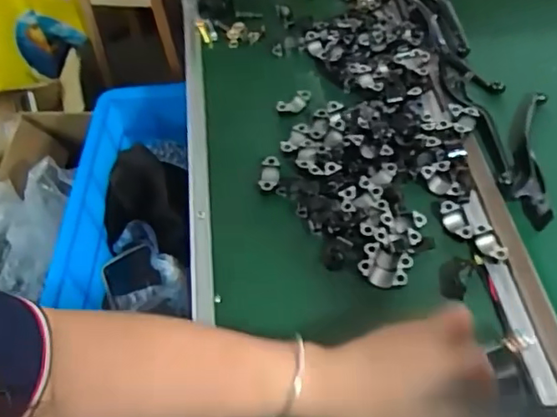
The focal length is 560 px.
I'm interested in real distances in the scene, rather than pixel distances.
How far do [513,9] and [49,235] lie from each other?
0.776 metres

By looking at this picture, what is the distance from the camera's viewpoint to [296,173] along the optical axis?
582 millimetres

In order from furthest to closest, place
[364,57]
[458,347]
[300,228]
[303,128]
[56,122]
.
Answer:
[56,122]
[364,57]
[303,128]
[300,228]
[458,347]

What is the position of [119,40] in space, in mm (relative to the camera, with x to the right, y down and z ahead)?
(-577, -614, 2060)

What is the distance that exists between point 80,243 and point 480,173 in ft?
1.865

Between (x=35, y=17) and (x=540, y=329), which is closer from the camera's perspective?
(x=540, y=329)

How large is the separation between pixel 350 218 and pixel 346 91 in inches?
7.65

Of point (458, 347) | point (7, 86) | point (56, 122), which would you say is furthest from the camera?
point (7, 86)

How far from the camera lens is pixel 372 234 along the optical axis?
1.708 ft

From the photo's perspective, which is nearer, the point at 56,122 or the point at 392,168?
the point at 392,168

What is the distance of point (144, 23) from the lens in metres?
2.007

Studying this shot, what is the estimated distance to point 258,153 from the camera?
0.614 meters

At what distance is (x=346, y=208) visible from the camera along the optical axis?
545 mm

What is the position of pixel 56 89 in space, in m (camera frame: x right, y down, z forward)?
(-0.632, -0.339, 1.620)

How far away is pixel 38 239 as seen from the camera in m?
0.901

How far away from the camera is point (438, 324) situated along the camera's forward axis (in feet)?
1.288

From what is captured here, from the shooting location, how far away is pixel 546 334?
45.1 centimetres

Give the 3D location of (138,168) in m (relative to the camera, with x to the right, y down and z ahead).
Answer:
(-0.193, -0.056, 0.779)

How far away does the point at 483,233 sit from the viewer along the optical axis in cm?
50.8

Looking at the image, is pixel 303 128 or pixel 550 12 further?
pixel 550 12

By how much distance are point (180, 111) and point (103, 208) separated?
20.8 centimetres

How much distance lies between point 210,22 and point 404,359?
1.789 feet

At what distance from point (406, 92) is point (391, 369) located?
35.5cm
